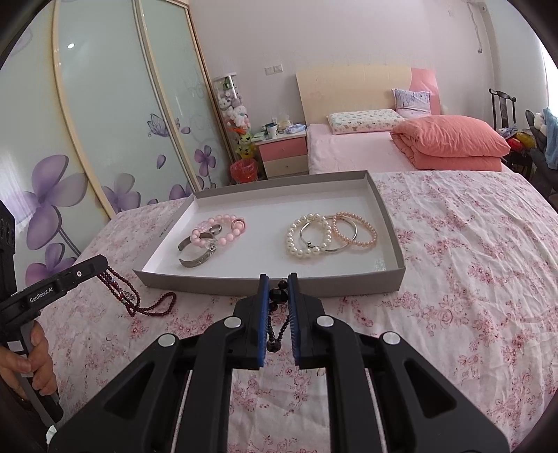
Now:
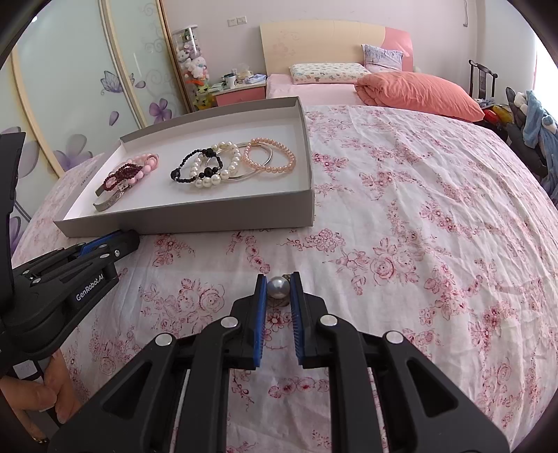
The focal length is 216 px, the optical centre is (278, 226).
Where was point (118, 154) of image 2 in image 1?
[192, 209]
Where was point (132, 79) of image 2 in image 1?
[177, 124]
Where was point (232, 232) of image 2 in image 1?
[339, 297]
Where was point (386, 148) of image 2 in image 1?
[440, 217]
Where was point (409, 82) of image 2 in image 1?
[442, 127]
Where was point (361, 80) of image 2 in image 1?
[396, 128]
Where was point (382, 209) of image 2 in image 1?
[442, 273]
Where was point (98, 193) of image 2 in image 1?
[181, 248]
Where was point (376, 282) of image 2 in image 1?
[442, 326]
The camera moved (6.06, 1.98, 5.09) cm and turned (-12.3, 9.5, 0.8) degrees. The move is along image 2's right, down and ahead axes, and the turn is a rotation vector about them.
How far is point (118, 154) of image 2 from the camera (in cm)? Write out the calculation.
Match in image 1: (192, 209)
Lens distortion: too large to triangulate
Depth ≈ 29.5 cm
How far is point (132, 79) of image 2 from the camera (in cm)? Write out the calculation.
Match in image 1: (177, 124)
Lens distortion: too large to triangulate
Depth ≈ 99.6 cm
